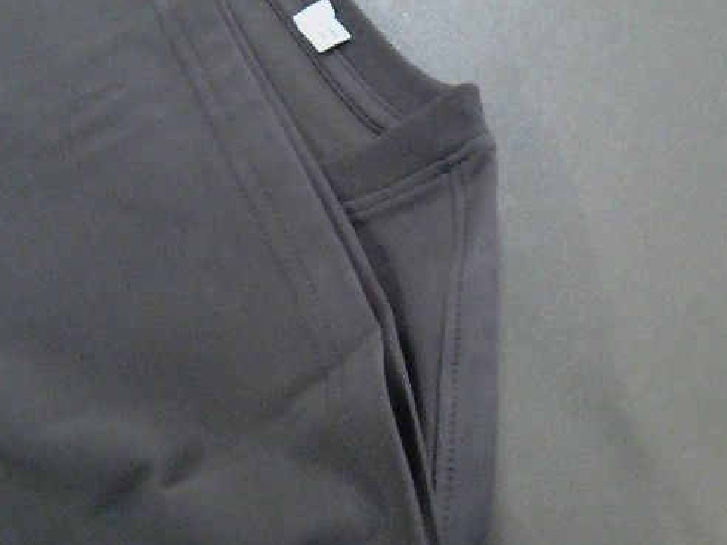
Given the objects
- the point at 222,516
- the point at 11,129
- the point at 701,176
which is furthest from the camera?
the point at 11,129

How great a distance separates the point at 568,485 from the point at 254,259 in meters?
0.11

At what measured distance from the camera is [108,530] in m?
0.19

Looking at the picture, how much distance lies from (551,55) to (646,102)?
0.109 ft

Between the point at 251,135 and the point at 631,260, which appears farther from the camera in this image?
the point at 251,135

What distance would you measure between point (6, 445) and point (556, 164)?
18.6 cm

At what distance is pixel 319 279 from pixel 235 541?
0.08m

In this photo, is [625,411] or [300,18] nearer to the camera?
[625,411]

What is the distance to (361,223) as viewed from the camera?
21.1 centimetres

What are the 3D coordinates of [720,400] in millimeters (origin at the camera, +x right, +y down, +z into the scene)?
(97, 35, 187)

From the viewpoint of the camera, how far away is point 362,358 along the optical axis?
0.20m

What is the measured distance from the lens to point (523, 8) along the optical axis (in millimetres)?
233

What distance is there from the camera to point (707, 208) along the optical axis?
205 millimetres

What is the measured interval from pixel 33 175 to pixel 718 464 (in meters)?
0.23

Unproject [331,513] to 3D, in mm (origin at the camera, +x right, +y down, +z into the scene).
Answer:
(-9, 65, 181)

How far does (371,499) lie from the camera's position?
182 mm

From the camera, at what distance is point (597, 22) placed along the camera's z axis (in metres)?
0.23

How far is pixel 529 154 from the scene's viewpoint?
8.48 inches

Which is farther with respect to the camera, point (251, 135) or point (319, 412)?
point (251, 135)

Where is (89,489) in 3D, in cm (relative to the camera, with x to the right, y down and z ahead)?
(-7.9, 6.2, 19.2)

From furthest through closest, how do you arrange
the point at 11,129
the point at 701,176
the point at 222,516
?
the point at 11,129 → the point at 701,176 → the point at 222,516

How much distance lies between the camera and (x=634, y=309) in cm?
19.7

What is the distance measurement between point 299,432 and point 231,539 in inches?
1.33
